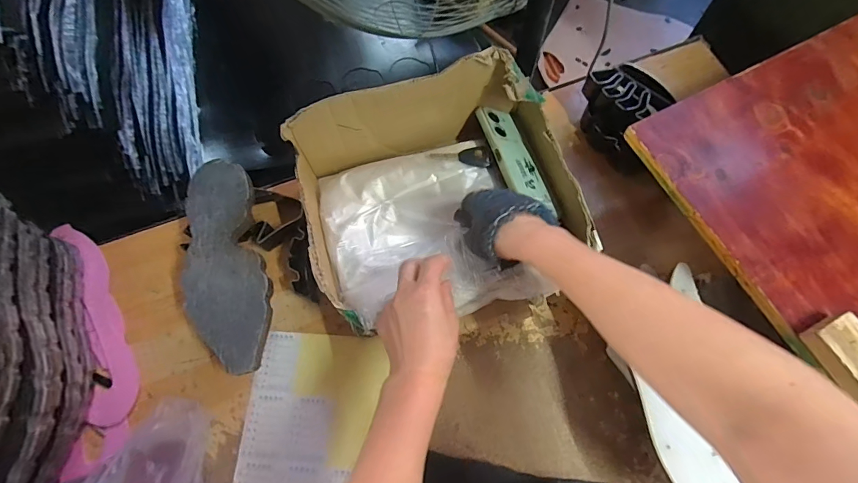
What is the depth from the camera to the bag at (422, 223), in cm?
48.3
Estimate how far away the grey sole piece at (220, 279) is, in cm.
49.0
